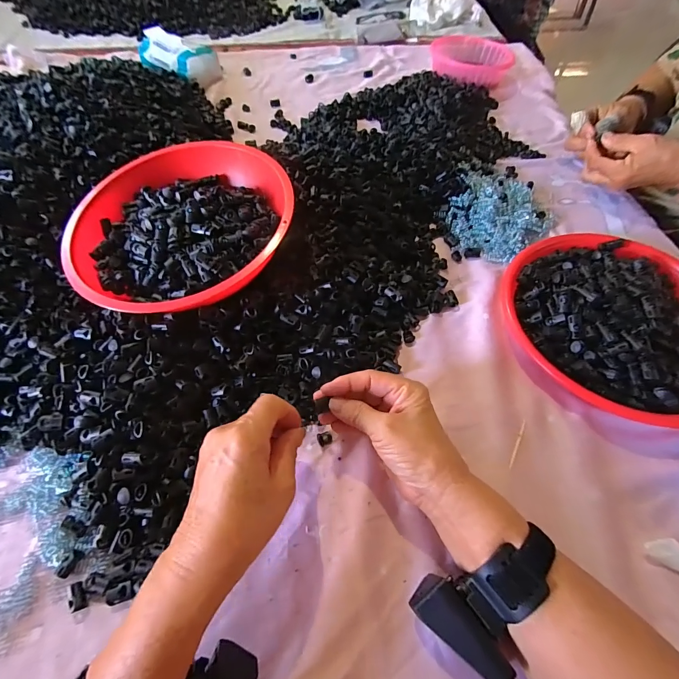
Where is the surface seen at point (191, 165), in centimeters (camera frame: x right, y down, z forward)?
(-19.6, -23.0, 46.3)

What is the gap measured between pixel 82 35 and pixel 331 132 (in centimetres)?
85.3

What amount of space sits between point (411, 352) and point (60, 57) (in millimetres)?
1068

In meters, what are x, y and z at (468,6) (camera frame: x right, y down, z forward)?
(0.343, -0.887, 0.933)

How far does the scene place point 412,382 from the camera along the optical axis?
0.980 feet

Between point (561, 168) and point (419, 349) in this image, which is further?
point (561, 168)

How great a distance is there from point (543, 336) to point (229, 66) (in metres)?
0.89

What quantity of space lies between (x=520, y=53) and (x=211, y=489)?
1.09 m

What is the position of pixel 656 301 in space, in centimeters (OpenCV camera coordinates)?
(34.4, -4.1, 38.0)

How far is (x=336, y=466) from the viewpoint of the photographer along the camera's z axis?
0.33 meters

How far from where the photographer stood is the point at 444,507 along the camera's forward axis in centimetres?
25.9

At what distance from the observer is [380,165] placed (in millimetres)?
513

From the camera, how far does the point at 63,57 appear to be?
31.95 inches

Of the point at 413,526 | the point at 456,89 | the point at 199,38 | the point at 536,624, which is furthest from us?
the point at 199,38

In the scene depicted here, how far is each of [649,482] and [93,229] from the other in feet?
2.06

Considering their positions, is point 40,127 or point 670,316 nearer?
point 670,316

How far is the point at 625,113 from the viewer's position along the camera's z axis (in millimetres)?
535

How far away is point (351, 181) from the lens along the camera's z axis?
45.8 cm

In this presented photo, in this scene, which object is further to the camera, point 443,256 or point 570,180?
point 570,180

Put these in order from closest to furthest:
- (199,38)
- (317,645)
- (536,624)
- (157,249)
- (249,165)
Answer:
(536,624) → (317,645) → (157,249) → (249,165) → (199,38)

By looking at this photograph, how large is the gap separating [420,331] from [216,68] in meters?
0.76

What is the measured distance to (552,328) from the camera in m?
0.38

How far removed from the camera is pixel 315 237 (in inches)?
16.86
